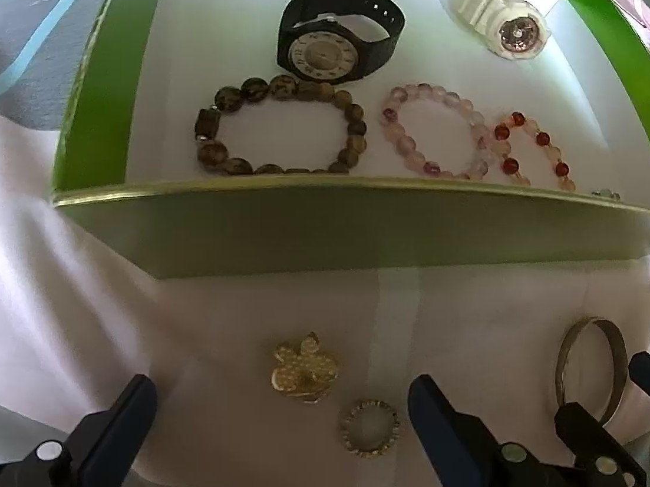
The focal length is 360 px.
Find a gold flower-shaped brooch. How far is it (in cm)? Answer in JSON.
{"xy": [302, 368], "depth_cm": 11.5}
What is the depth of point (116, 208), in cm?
6.0
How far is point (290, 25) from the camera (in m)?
0.128
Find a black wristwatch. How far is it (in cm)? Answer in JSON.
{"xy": [336, 45], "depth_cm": 12.3}
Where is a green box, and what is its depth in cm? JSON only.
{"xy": [92, 100], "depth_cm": 6.7}
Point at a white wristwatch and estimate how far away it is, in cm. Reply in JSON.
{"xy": [501, 22], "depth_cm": 13.5}
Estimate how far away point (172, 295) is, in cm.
12.5
